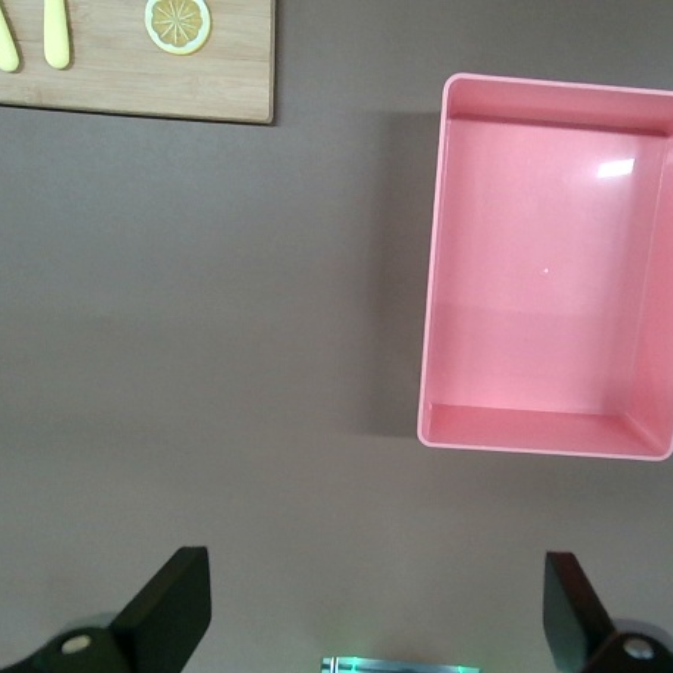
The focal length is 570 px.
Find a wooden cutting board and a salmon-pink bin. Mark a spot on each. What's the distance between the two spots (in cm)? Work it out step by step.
Wooden cutting board: pixel (108, 74), depth ≈ 52.7 cm
Salmon-pink bin: pixel (548, 265), depth ≈ 58.0 cm
Difference in the image plane ≈ 45.7 cm
Depth difference = 58.0 - 52.7 = 5.3 cm
Distance = √(difference in the image plane² + depth difference²) = √(45.7² + 5.3²) = 46.0 cm
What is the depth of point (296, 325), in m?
0.59
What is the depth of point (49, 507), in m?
0.64
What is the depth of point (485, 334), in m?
0.60
